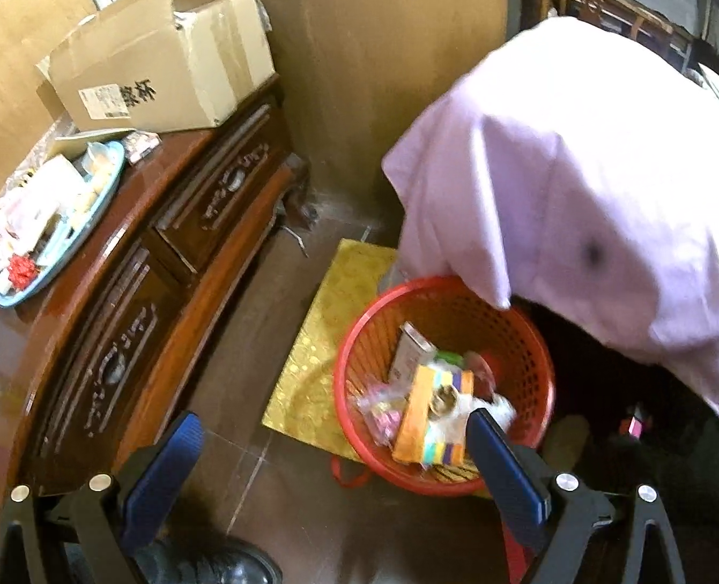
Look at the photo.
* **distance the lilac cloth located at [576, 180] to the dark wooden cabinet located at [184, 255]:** 481 millimeters.
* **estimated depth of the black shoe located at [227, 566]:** 401 millimeters.
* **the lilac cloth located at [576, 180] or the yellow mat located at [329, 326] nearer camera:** The lilac cloth.
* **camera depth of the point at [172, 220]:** 397 millimeters.
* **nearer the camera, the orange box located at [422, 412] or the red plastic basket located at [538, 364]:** The red plastic basket.
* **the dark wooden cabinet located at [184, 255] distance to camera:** 438 millimeters.
